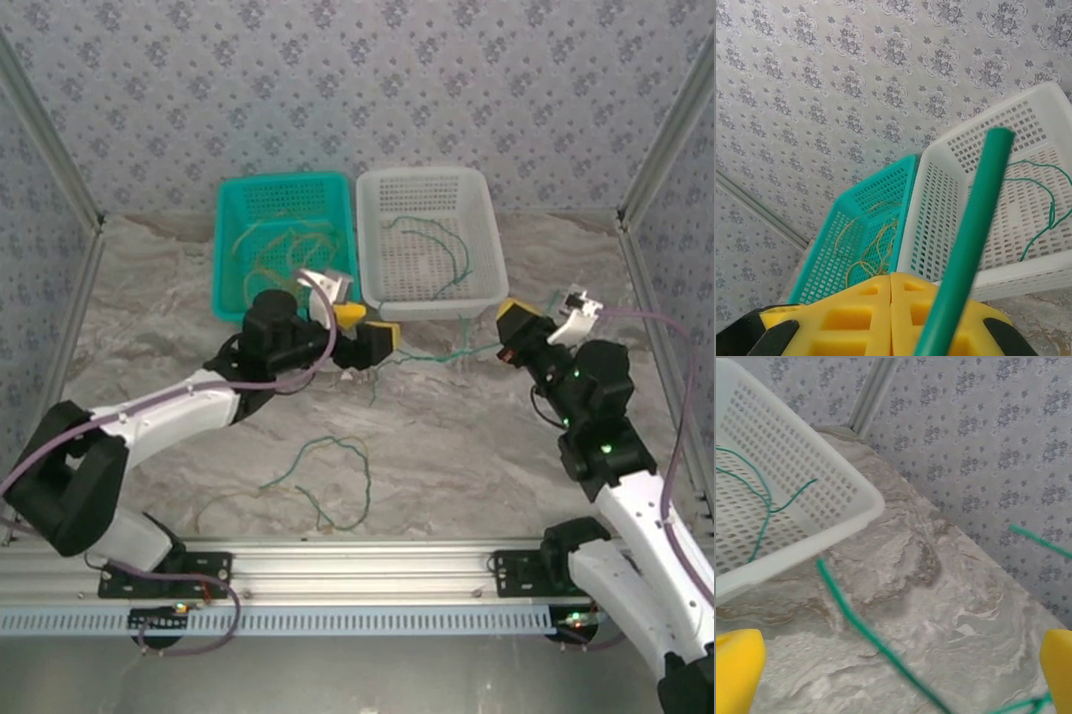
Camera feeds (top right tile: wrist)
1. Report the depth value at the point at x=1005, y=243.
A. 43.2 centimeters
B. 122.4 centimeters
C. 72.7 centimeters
A. 43.2 centimeters
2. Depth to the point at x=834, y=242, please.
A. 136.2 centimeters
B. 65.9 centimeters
B. 65.9 centimeters
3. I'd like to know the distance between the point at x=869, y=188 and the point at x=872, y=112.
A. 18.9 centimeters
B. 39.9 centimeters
A. 18.9 centimeters
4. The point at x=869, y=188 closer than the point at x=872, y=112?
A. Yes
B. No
B. No
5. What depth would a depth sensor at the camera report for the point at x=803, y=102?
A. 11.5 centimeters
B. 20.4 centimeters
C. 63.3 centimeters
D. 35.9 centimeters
C. 63.3 centimeters
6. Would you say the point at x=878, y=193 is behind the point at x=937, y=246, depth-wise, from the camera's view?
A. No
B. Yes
B. Yes
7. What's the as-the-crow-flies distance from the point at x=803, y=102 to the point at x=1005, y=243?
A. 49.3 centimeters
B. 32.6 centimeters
A. 49.3 centimeters
